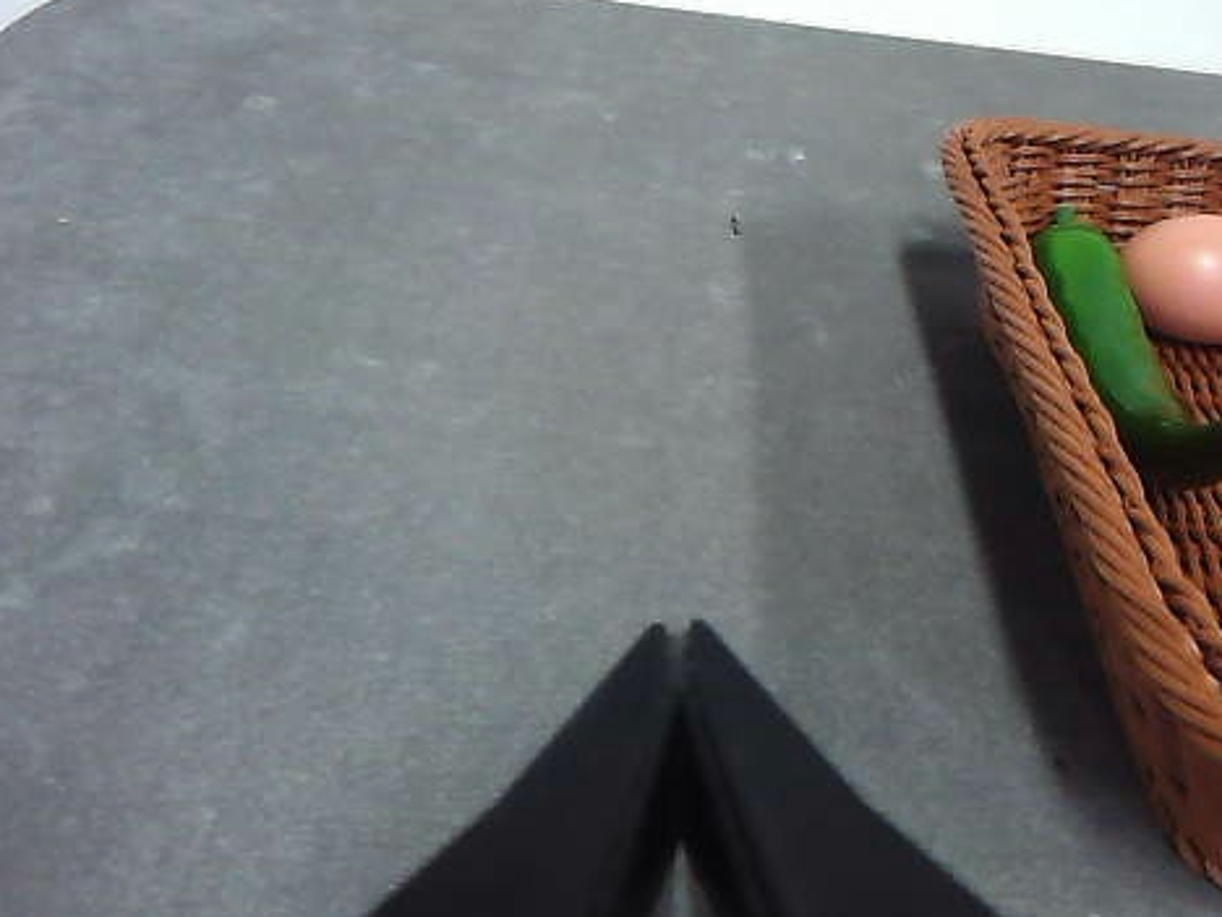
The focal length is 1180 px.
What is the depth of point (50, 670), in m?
0.26
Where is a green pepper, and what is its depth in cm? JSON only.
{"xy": [1124, 338], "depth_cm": 35.5}
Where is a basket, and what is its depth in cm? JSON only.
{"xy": [1210, 711], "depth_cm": 20.3}
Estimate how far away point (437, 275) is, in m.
0.42
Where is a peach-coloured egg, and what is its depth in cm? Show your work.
Position in the image: (1210, 278)
Edges: (1212, 215), (1212, 343)
Size in pixels = 343 − 215 = 128 px
Physical size ≈ 4.3 cm
Depth = focal length × physical size ÷ size in pixels = 1180 × 4.3 ÷ 128 = 39.6 cm
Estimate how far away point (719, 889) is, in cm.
9.6
